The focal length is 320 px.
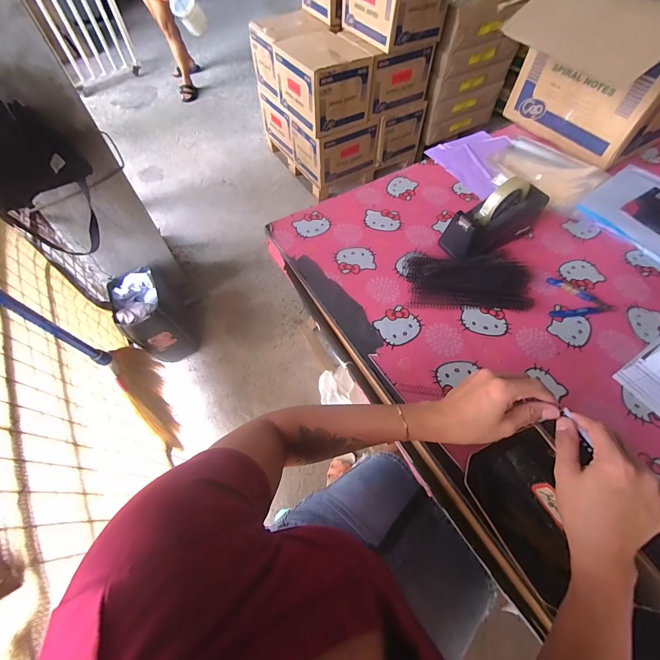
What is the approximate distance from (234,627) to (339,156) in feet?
7.175

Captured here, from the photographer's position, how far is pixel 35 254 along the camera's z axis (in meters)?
0.949

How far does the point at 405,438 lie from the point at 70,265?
4.517 feet

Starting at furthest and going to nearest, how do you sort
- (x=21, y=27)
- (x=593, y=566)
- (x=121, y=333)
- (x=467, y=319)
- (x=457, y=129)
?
(x=457, y=129)
(x=121, y=333)
(x=21, y=27)
(x=467, y=319)
(x=593, y=566)

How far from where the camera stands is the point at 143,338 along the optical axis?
1.340 meters

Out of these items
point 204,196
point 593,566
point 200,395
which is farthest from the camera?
point 204,196

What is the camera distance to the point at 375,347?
1.883ft

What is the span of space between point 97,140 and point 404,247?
1108 millimetres

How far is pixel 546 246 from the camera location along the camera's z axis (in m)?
0.707

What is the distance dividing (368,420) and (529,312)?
1.394 feet

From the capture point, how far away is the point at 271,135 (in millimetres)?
2436

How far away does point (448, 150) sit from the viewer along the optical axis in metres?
0.886

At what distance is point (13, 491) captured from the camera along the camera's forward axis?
0.500 meters

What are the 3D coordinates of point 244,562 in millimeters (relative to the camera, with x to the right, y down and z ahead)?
(-53, 144, 199)

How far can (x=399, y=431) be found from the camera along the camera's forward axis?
0.384 metres

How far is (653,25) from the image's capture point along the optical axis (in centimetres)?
65.4

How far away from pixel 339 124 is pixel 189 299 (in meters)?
1.287

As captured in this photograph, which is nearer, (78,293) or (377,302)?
(377,302)

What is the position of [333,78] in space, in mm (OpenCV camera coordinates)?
(20, -1269, 1632)

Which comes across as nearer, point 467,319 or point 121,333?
point 467,319

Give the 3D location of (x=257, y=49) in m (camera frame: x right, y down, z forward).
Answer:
(-0.445, -1.733, 1.994)

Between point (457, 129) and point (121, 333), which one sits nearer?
point (121, 333)

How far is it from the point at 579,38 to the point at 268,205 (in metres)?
1.927
